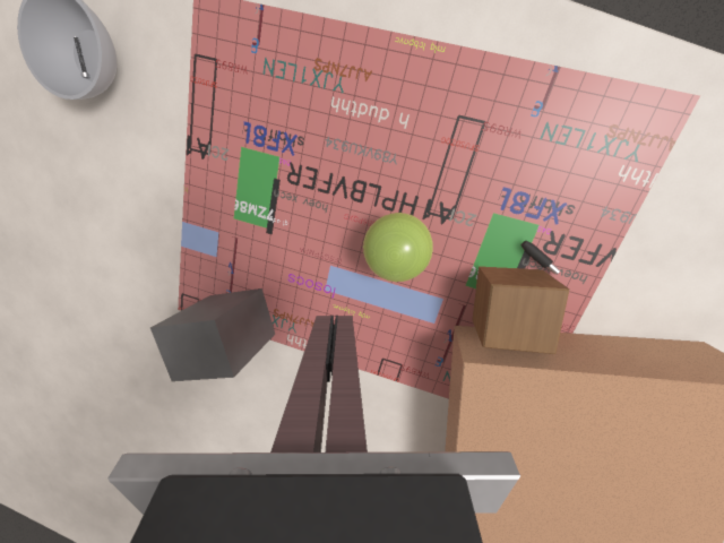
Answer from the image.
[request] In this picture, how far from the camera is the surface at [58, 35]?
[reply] About 27.0 centimeters
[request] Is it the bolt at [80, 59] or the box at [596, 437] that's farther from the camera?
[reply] The bolt
